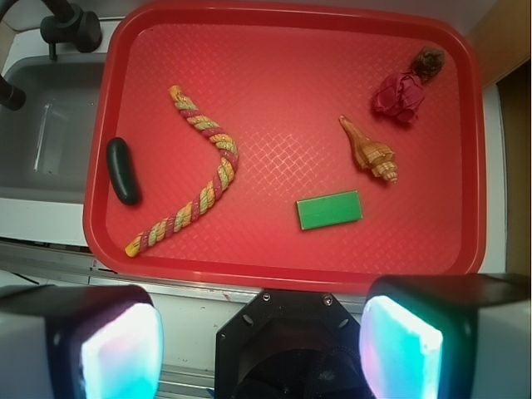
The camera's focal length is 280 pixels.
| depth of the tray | 29 centimetres |
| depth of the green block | 27 centimetres |
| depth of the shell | 26 centimetres |
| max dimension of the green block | 6 centimetres |
